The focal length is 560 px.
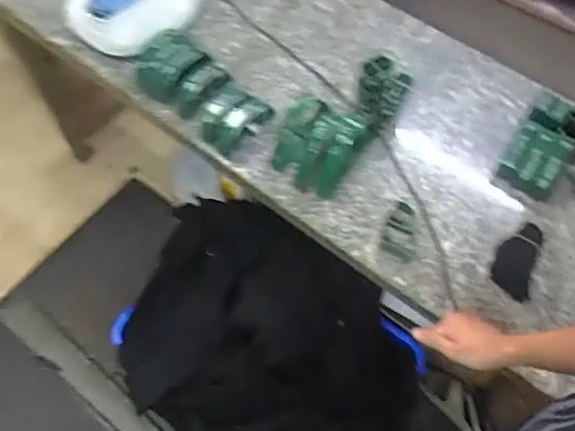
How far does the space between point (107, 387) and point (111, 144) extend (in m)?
0.892

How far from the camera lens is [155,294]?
119.5 centimetres

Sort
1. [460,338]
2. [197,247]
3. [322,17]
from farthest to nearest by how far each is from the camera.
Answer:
[197,247] → [322,17] → [460,338]

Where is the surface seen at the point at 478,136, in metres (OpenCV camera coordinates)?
(0.353, -0.145, 1.028)

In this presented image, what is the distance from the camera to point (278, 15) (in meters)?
1.135

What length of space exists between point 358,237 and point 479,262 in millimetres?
204

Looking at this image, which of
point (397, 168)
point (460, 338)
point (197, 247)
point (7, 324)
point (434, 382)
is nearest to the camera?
point (460, 338)

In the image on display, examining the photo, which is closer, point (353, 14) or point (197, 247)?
point (353, 14)

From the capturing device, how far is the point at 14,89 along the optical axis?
1.904 metres

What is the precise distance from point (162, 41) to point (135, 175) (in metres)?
0.887

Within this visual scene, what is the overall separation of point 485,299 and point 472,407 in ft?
2.097

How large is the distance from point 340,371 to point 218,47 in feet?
2.337

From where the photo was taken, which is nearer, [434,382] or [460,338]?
[460,338]

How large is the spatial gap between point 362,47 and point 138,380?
0.794 metres

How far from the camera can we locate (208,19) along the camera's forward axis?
1.185 metres

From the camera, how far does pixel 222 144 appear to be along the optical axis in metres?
1.031

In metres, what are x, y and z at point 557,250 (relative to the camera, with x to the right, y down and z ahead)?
(0.454, 0.059, 0.933)

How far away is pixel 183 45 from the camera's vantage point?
3.495 ft

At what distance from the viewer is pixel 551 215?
0.949m

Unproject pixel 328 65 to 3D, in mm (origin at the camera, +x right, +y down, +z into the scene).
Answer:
(81, -294, 1091)

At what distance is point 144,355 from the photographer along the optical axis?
113.3 centimetres

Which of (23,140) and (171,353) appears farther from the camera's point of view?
(23,140)

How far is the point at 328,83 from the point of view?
3.541ft
